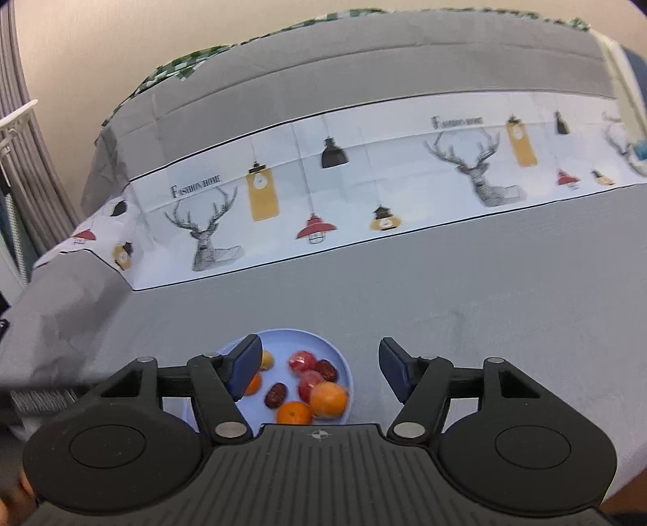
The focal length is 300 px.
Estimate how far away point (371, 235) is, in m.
0.559
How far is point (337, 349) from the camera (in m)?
0.372
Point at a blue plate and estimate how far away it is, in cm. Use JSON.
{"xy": [282, 342], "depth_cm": 38.5}
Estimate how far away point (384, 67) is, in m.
0.550
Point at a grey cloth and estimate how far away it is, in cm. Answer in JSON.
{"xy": [282, 77], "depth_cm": 57.0}
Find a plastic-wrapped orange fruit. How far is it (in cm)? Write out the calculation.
Pixel: (328, 399)
Endpoints: (309, 398), (347, 401)
Span in the image = sqrt((347 - 309)^2 + (401 - 398)^2) = 38 px
Actual span: about 3.6 cm
Distance = focal length * actual span / span in the image = 300 * 3.6 / 38 = 28.4 cm
